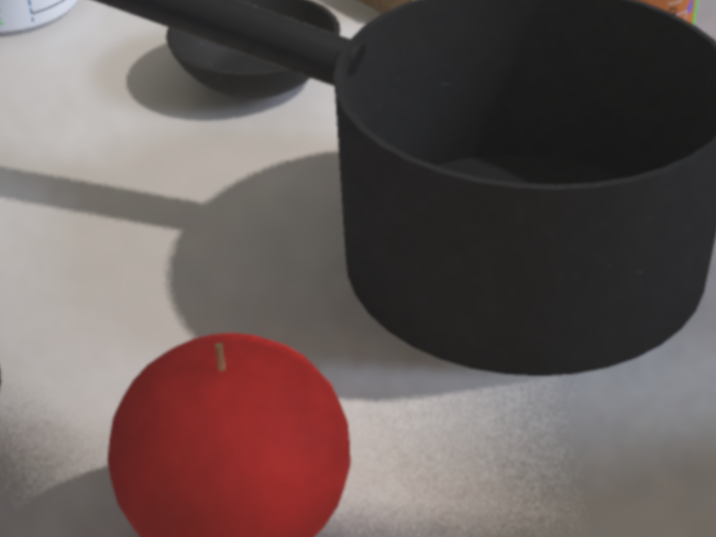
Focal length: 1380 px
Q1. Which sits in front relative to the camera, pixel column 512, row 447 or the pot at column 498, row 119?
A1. pixel column 512, row 447

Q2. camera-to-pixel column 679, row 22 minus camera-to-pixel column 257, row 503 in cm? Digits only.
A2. 16.5

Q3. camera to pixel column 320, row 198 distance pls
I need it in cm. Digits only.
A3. 67.0

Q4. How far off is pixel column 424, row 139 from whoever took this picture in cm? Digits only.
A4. 67.1

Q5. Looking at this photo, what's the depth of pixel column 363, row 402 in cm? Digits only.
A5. 55.5

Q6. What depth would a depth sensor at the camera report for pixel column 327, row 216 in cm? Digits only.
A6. 65.9

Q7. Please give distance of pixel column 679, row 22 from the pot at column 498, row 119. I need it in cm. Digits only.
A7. 10.8

